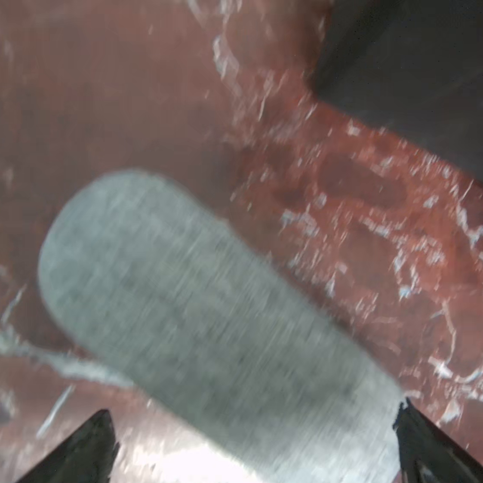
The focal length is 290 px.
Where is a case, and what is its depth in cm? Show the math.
Location: (210, 330)
Edge pixels: (60, 212), (397, 472)
Apparent size = √((397 − 60)² + (472 − 212)²) = 426 px
Actual size ≈ 20.4 cm
Distance = focal length × actual size ÷ apparent size = 290 × 20.4 ÷ 426 = 13.9 cm
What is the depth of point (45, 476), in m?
0.067
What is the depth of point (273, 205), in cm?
14.0
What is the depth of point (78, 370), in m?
0.119
